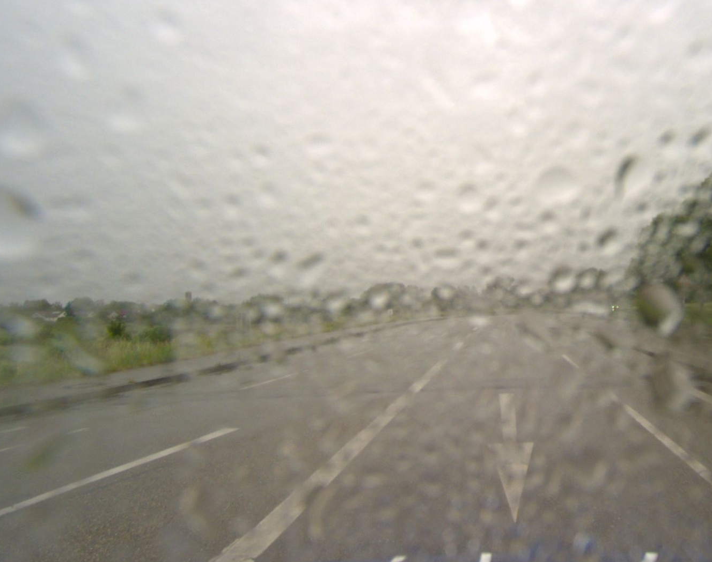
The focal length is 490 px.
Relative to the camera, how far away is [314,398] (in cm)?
983

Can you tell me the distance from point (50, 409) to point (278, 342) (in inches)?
502

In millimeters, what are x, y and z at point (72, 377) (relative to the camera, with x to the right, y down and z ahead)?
(-6710, 2478, 14464)

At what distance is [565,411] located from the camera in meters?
6.66

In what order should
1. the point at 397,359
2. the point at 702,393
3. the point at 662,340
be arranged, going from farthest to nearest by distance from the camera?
1. the point at 662,340
2. the point at 397,359
3. the point at 702,393

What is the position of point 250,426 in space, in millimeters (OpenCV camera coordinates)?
(-1474, 2214, 7970)

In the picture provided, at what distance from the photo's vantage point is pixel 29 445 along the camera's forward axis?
8310 mm

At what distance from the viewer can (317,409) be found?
8755 millimetres

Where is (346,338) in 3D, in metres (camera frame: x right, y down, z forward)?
(-0.21, 3.07, 26.76)

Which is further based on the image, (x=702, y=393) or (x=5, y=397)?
(x=5, y=397)

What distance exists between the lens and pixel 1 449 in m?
8.33

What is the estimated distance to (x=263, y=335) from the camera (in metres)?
23.5

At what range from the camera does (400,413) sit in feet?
24.8

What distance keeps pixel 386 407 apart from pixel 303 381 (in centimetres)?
441

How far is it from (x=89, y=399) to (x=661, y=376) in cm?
1203

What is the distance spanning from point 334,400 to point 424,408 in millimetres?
2173

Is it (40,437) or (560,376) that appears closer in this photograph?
(40,437)

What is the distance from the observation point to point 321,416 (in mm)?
8052

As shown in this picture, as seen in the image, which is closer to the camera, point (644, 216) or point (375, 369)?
point (375, 369)

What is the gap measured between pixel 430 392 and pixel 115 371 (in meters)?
10.0

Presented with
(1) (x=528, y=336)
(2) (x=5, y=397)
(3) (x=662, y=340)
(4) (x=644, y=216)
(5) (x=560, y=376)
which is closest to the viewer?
(5) (x=560, y=376)

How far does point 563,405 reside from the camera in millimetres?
7141

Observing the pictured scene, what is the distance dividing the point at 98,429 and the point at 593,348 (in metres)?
13.0
